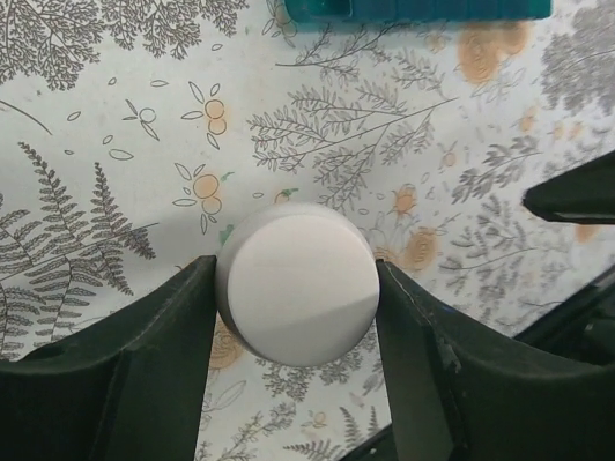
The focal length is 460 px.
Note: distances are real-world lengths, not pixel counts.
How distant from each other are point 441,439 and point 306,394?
0.20 metres

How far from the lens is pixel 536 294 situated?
15.61 inches

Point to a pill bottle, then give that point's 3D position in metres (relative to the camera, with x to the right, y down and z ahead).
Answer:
(298, 303), at (-0.002, 0.019, 0.118)

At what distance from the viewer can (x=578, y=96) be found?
38.2 centimetres

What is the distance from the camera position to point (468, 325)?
92mm

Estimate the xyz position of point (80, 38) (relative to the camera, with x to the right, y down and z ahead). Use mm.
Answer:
(-91, -77, 176)

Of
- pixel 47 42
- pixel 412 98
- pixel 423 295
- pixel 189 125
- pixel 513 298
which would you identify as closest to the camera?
pixel 423 295

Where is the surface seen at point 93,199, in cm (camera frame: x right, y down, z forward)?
(-9.1, -1.3, 19.0)

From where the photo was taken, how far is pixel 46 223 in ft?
0.60

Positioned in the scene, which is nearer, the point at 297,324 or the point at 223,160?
the point at 297,324

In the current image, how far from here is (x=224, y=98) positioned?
21.3 cm

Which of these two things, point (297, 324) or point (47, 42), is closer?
point (297, 324)

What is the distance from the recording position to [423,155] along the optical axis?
0.29 meters

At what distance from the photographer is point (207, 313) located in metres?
0.13

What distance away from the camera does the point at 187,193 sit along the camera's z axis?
0.695ft

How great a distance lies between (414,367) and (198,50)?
0.17m

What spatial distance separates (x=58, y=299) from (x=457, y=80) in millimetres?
265

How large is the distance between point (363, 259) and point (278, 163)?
0.13 meters
